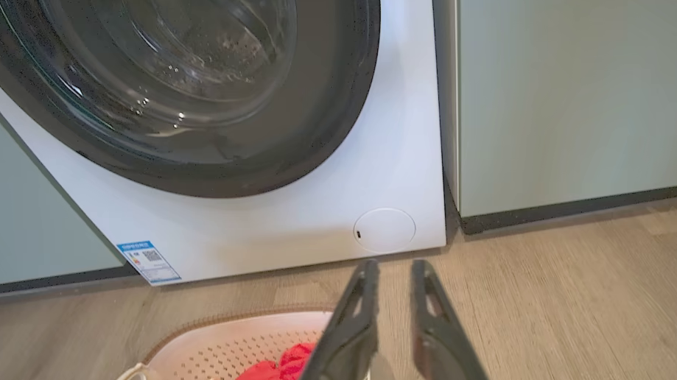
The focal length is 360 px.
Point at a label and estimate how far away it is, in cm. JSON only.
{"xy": [141, 253], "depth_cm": 67.0}
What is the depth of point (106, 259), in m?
0.693
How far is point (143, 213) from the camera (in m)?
0.608
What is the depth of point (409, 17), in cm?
44.2
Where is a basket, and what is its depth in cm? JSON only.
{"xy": [213, 353], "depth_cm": 51.1}
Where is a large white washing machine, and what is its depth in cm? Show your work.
Pixel: (206, 76)
Edges: (4, 115), (437, 115)
Span in the image = 437 - 4 = 433 px
Physical span: about 60.9 cm
Depth = focal length * physical span / span in the image = 360 * 60.9 / 433 = 50.6 cm
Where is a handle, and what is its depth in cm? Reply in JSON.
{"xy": [138, 369], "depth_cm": 43.7}
